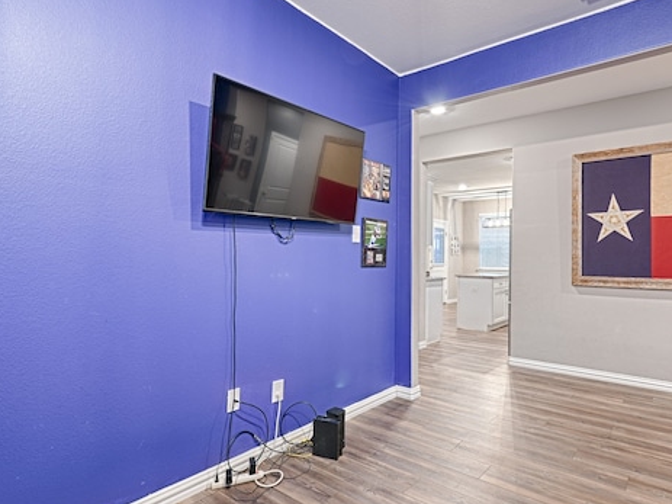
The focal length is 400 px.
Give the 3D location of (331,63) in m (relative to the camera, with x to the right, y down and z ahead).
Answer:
(-0.01, -1.31, 2.80)

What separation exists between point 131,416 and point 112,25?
5.55 ft

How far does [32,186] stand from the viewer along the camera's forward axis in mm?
1656

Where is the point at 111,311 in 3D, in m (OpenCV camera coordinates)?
(-0.94, 0.25, 1.84)

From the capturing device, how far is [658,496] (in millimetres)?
1834

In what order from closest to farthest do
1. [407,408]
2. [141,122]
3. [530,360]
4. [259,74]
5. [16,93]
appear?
[16,93], [141,122], [259,74], [407,408], [530,360]

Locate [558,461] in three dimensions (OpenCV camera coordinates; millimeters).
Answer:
(1313, 1233, 2223)

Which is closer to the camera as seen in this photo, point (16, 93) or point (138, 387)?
point (16, 93)

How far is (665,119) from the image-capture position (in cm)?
326

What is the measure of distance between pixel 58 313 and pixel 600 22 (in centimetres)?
324

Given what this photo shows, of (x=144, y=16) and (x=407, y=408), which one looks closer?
(x=144, y=16)

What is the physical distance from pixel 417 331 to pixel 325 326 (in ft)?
3.36

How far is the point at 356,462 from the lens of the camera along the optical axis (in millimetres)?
2342

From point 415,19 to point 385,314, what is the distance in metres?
2.17

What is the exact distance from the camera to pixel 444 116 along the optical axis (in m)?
4.31

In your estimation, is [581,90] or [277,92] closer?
[277,92]

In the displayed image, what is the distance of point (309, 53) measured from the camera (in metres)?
2.65

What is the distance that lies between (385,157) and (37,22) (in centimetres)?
220

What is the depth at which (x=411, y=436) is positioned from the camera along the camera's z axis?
8.67ft

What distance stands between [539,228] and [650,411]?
1940 millimetres

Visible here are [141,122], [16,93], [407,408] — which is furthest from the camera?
[407,408]

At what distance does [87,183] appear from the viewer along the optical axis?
1774 millimetres

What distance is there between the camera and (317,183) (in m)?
2.52
